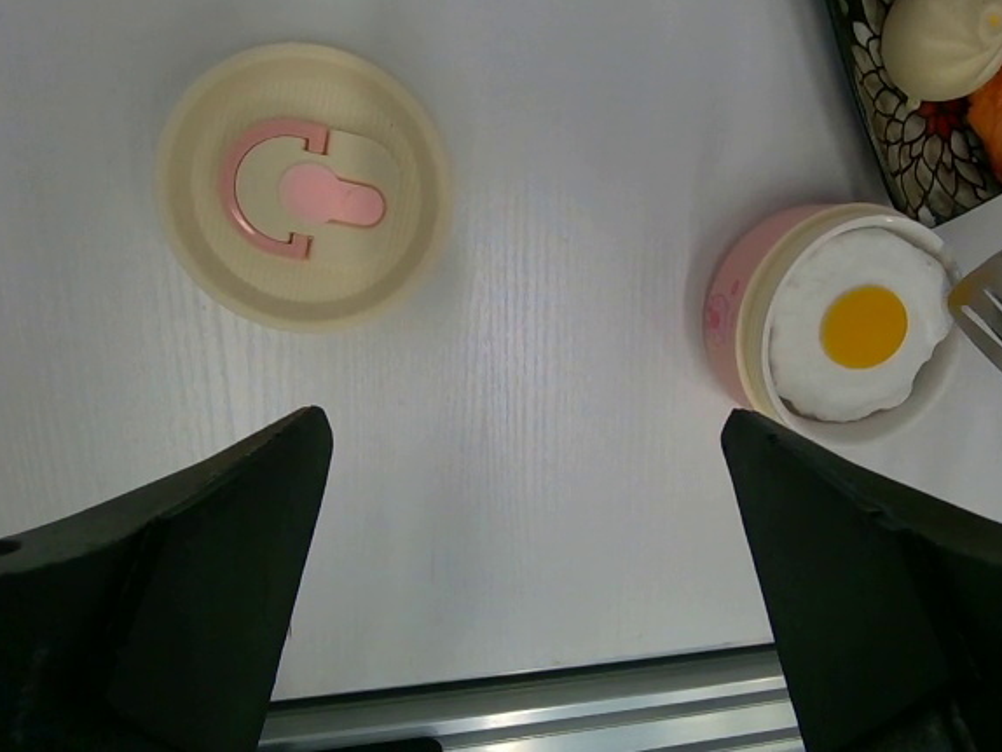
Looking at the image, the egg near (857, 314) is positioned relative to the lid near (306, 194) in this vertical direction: down.
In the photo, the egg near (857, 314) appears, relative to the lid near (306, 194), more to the right.
